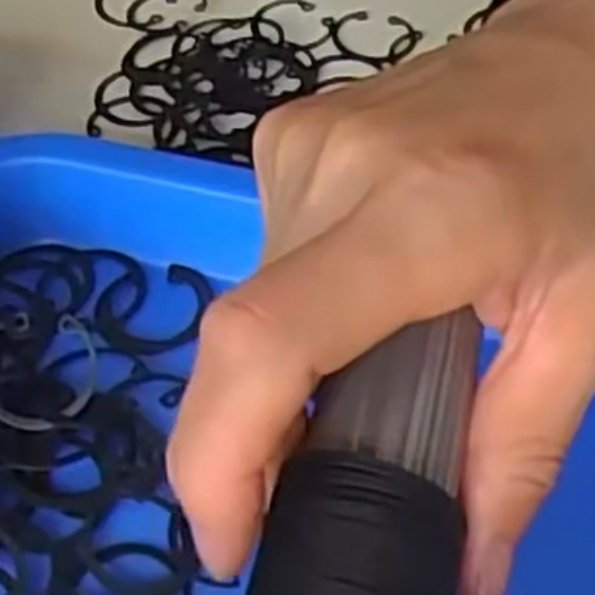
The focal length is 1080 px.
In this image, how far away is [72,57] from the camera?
458 mm

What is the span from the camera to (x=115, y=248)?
15.05 inches

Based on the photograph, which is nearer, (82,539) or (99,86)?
(82,539)

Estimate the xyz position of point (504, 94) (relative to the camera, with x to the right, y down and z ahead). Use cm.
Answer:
(3.9, -3.9, 20.2)

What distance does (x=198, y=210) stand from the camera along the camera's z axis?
1.204 feet

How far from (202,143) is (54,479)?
0.15 m

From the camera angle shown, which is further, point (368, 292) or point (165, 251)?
point (165, 251)

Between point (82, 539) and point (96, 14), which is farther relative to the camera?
point (96, 14)

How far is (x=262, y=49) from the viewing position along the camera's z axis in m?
0.46

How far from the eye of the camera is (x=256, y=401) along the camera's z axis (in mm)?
170

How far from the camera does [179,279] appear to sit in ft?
1.23

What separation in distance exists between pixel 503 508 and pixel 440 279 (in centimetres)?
5.0

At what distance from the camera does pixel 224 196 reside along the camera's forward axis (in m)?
0.36

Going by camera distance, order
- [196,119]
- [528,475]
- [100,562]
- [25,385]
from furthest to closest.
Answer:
[196,119]
[25,385]
[100,562]
[528,475]

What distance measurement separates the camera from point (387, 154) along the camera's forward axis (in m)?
0.18

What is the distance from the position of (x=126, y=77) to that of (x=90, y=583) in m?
0.22

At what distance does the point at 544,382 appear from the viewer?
8.06 inches

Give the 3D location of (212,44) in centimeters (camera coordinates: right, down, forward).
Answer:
(-3.6, -10.8, 45.7)

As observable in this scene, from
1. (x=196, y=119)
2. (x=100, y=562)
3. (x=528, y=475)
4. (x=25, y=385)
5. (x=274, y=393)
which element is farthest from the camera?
(x=196, y=119)

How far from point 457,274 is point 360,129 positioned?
3.3 centimetres

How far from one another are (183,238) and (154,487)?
91 millimetres

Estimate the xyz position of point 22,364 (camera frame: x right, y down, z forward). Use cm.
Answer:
(-8.7, 2.1, 35.0)

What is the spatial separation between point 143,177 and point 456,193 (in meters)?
0.20
